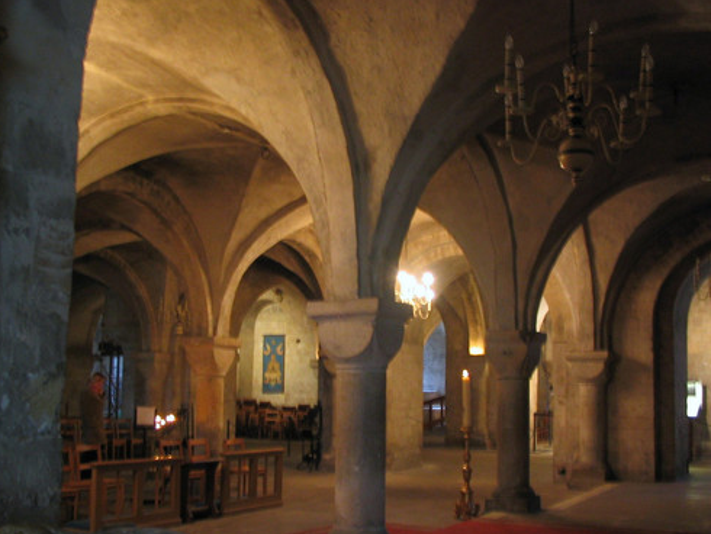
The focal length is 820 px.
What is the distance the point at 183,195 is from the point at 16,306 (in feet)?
32.0

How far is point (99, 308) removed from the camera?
22271 millimetres

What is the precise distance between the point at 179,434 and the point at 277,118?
9877 millimetres

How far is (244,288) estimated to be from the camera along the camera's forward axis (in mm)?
19373

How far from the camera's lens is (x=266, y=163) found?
11.5 m

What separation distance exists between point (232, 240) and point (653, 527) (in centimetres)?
713

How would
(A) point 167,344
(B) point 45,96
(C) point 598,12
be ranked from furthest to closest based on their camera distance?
(A) point 167,344 > (C) point 598,12 > (B) point 45,96

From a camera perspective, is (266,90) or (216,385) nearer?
(266,90)

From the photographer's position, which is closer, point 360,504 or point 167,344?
point 360,504

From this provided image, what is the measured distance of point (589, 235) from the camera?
1311 cm

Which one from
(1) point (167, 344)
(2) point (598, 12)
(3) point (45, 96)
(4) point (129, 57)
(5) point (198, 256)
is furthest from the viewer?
(1) point (167, 344)

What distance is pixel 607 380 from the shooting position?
1368 centimetres

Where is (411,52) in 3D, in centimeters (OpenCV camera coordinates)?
(45, -173, 667)

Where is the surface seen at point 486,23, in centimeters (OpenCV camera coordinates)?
(103, -191, 650)

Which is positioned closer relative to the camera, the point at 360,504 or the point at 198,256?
the point at 360,504

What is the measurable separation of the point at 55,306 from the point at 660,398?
12.9 m

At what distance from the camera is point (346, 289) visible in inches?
272

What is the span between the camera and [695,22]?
630 centimetres

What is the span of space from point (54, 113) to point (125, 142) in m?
7.27

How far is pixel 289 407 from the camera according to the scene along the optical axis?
78.4ft

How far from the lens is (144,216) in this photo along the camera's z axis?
13.0 metres

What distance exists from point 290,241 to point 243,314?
3958 mm

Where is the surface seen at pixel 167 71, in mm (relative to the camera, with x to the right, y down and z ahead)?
(-1817, -1886, 7994)
